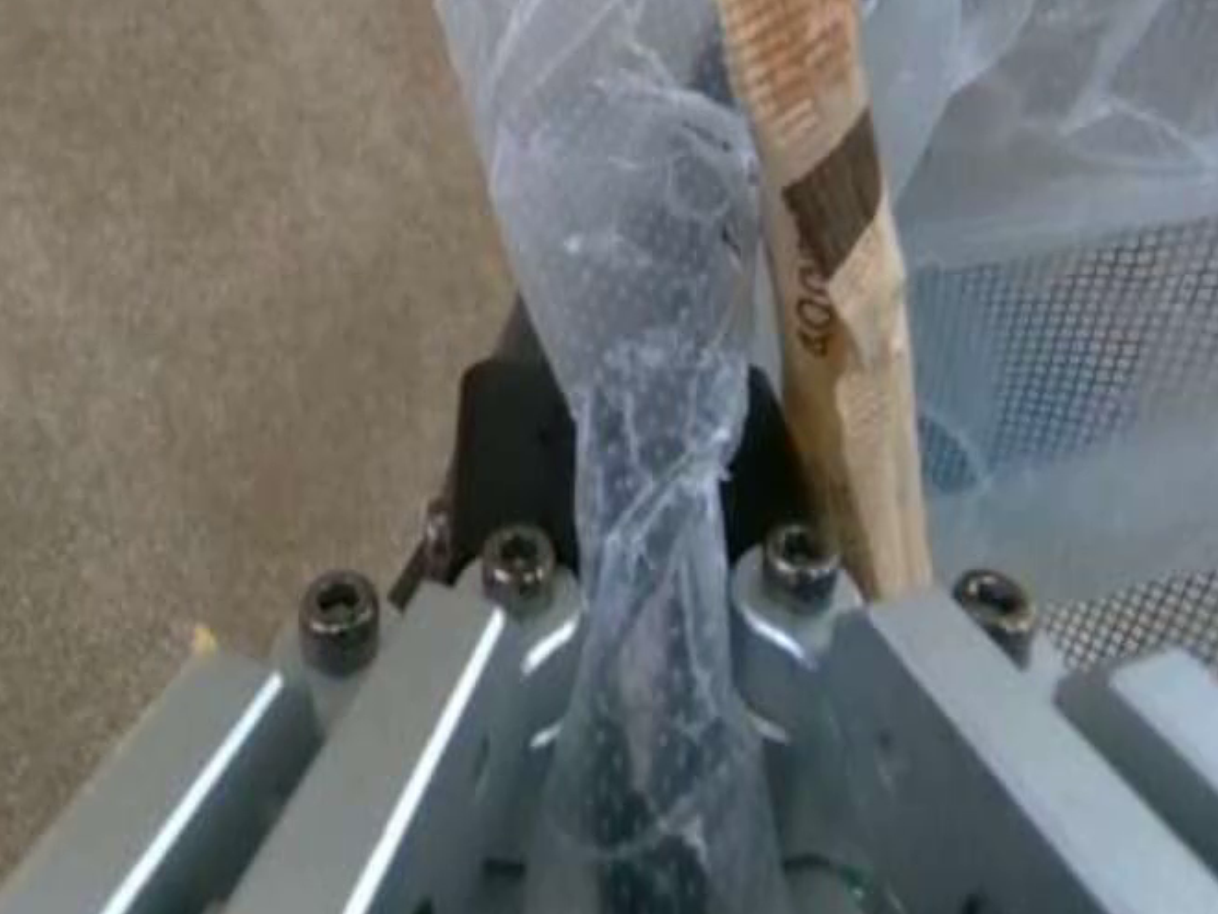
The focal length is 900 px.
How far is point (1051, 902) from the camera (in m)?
0.06
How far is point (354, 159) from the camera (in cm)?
59.6
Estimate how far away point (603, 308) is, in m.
0.11
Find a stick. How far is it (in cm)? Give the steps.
Position in the image: (835, 277)
Edge pixels: (769, 267), (898, 245)
Span in the image = √((898 - 769)² + (267 - 245)²) = 131 px
True span ≈ 1.3 cm
Distance from the camera = focal length · true span / span in the image = 900 · 1.3 / 131 = 8.9 cm
